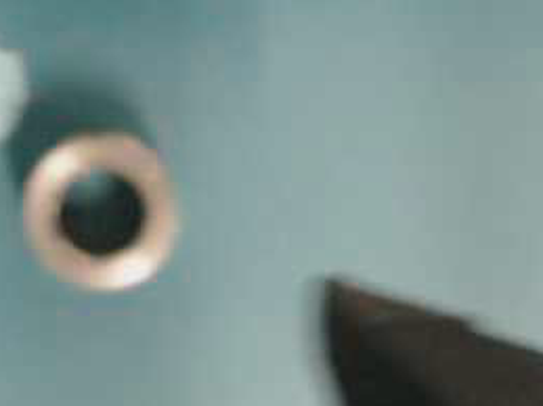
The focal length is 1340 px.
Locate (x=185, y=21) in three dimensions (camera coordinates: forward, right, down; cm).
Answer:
(21.9, -1.4, -3.0)

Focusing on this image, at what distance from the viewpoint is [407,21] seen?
0.732 ft

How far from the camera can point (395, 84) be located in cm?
22.5

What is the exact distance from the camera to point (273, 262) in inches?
9.02

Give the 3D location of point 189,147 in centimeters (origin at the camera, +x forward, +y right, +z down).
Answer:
(22.3, -1.4, -0.9)

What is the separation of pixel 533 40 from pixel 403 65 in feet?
0.07

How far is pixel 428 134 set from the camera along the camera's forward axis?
22.7 cm

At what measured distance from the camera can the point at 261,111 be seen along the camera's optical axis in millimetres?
223

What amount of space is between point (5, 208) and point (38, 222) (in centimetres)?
1.1

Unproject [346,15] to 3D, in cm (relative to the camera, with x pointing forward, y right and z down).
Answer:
(22.2, 1.2, -3.1)

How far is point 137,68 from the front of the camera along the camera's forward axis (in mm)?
219

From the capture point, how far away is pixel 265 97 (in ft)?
0.73

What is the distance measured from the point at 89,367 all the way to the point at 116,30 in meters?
0.06

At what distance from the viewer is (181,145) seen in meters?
0.22

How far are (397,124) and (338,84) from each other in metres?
0.01

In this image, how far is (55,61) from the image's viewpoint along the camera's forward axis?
0.714 ft

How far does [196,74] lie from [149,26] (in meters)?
0.01

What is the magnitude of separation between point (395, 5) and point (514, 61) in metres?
0.02
